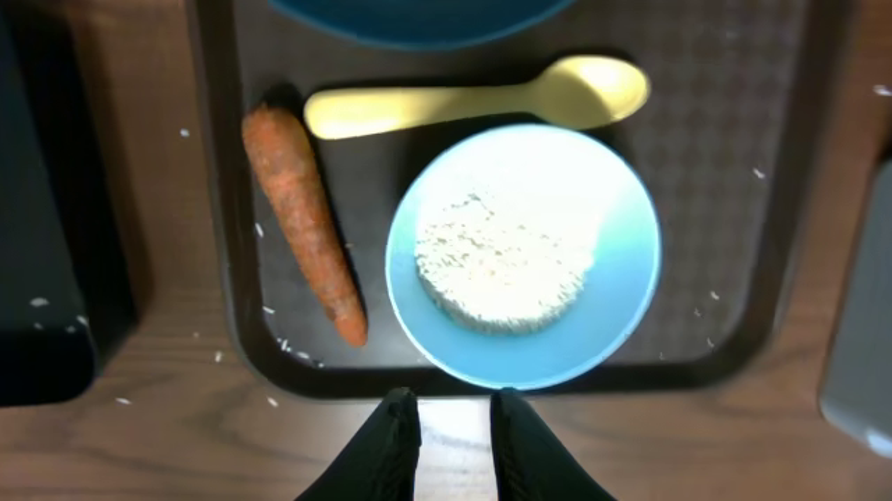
Compared with the right side of the image, does the left side show less or more of the carrot? more
If the carrot were pushed directly away from the centre of the photo, which way would it move in the image, left or right? left
